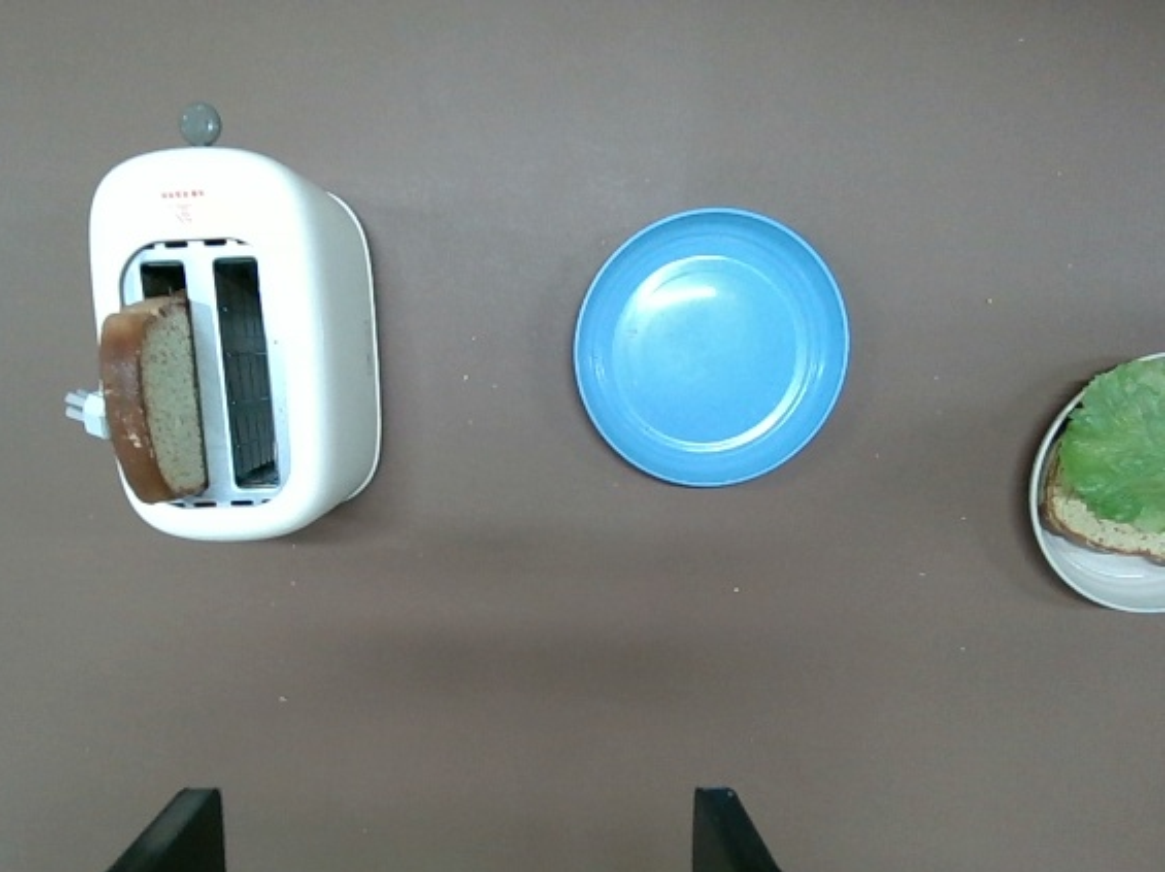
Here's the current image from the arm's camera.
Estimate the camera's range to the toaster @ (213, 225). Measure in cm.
43
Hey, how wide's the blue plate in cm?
20
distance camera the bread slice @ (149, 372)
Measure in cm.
40
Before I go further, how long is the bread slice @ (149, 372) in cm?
10
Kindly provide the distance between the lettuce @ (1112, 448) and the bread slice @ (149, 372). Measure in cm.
64
